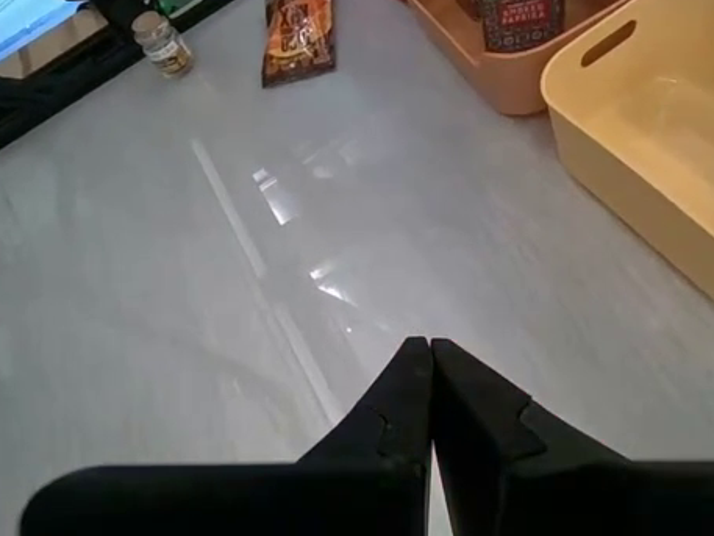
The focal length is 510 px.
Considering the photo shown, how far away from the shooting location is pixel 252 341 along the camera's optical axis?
1.298ft

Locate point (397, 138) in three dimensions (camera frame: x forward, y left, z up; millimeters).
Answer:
(440, -36, 113)

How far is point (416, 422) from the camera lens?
2.65 inches

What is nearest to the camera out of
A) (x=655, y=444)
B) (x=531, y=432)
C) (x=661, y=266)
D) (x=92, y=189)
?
(x=531, y=432)

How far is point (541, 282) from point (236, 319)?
0.770 feet

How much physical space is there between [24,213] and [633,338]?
59.1 cm

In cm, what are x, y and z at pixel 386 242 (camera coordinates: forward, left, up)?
(39.6, -2.4, 1.9)

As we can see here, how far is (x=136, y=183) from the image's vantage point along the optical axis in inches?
20.50

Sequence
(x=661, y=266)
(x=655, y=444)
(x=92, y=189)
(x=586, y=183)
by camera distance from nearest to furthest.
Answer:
(x=655, y=444)
(x=661, y=266)
(x=586, y=183)
(x=92, y=189)

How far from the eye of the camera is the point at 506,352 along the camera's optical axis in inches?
12.98

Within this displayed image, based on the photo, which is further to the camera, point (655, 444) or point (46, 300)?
point (46, 300)

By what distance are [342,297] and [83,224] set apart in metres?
0.30

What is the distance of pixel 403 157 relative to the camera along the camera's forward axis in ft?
1.41

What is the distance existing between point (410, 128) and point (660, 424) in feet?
0.97

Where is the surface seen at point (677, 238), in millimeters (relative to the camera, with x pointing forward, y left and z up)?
(281, -185, 17)

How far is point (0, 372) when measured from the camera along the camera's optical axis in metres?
0.46

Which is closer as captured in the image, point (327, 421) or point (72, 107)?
point (327, 421)

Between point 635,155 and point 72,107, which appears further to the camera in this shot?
point 72,107

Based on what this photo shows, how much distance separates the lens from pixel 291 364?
376 mm

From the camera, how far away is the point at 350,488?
0.03 meters

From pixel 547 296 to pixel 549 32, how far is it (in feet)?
0.76

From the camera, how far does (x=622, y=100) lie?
374mm

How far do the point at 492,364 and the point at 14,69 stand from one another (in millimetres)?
735
